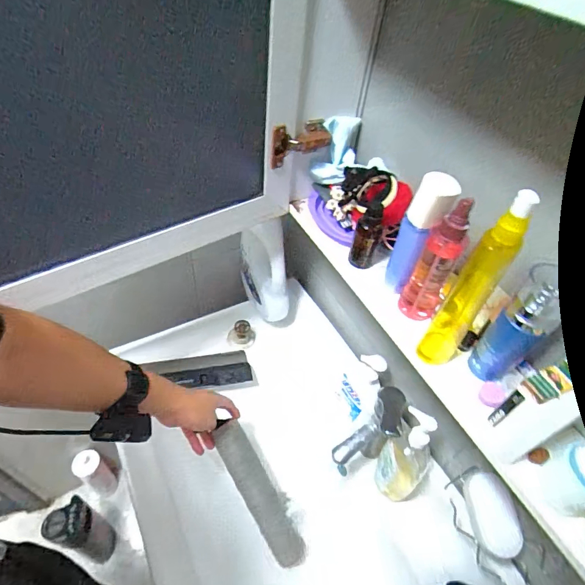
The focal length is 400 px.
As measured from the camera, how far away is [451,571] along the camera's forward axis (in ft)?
2.000

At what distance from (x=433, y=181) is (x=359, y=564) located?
0.636m

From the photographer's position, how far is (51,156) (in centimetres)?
34.5

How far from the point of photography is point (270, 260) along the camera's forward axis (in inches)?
30.03

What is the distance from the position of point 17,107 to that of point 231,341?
2.077ft

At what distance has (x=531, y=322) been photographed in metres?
0.371

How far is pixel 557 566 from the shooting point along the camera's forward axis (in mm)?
514

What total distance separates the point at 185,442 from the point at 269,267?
1.236 feet

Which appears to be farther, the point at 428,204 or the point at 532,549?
the point at 532,549

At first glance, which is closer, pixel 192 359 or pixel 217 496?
pixel 217 496

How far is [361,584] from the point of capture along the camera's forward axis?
652 mm

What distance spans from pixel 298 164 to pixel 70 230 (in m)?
0.315

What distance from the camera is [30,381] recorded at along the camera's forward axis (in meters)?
0.423

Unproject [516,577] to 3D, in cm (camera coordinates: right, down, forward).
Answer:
(31.3, 39.9, 55.2)

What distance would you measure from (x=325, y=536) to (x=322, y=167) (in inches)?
25.40

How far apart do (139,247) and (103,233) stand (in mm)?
52

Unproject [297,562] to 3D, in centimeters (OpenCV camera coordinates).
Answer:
(0.9, 47.3, 69.5)

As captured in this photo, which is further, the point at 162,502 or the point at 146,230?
the point at 162,502

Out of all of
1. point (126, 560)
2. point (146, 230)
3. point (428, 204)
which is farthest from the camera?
point (126, 560)

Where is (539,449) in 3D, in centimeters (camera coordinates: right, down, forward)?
(24.3, 15.5, 39.0)

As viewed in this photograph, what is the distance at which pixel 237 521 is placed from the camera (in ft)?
2.373

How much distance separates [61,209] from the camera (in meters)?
0.405

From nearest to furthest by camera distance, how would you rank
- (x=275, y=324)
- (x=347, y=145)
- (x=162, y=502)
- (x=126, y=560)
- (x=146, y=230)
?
(x=146, y=230) < (x=347, y=145) < (x=162, y=502) < (x=275, y=324) < (x=126, y=560)
